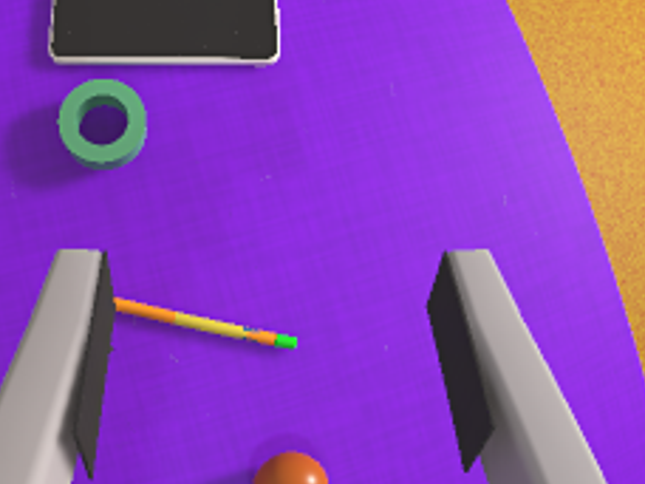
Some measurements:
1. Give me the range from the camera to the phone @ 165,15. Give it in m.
Around 0.420 metres.
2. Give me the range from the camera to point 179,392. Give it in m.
Around 0.396 metres.
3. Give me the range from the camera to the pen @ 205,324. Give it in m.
Around 0.398 metres.
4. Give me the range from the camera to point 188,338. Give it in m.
Around 0.402 metres.
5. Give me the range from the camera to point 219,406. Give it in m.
Around 0.400 metres.
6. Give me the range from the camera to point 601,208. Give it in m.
Around 1.463 metres.
